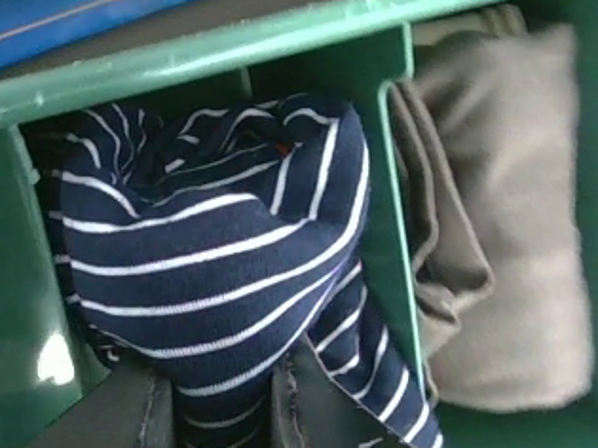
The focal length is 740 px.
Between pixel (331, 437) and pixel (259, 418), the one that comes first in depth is pixel (331, 437).
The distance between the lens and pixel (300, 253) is 10.6 centimetres.
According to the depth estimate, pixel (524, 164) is 15.8 centimetres from the camera.
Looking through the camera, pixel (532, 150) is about 15.7 centimetres away.
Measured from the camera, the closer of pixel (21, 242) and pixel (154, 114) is pixel (154, 114).
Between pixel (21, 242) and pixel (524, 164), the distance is 11.4 centimetres.
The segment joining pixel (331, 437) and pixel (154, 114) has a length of 7.1 centimetres.
